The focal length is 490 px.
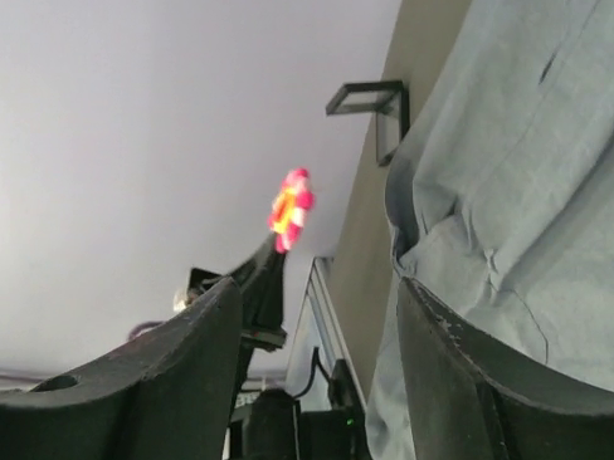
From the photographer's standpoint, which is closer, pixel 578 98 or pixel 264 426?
pixel 578 98

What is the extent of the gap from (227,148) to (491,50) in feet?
1.373

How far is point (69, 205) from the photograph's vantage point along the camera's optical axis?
704 mm

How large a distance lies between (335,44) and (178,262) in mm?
407

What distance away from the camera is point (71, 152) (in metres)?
0.661

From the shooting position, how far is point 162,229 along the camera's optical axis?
29.54 inches

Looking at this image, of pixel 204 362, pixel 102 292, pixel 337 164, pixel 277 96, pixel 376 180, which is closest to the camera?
pixel 204 362

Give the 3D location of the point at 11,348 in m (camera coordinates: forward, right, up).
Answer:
(0.831, -0.483, -0.195)

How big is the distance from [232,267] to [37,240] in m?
0.284

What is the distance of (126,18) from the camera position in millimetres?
581

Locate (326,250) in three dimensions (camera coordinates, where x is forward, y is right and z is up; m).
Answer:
(0.827, 0.033, -0.034)

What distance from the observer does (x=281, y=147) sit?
703mm

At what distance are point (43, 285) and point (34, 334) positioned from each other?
106 millimetres

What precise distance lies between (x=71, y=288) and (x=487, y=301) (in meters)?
0.663

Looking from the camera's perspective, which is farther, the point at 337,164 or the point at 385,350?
the point at 337,164

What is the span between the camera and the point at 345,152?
72.2cm

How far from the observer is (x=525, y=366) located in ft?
0.270

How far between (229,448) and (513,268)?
0.386 metres

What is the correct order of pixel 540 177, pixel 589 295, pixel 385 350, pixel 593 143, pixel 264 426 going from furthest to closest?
pixel 264 426 > pixel 385 350 > pixel 540 177 > pixel 589 295 > pixel 593 143

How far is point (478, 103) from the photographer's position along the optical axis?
0.370 m

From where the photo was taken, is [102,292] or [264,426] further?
[102,292]

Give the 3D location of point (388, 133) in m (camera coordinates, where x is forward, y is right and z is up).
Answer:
(0.560, 0.094, 0.111)

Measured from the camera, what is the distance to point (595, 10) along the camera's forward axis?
0.275 metres
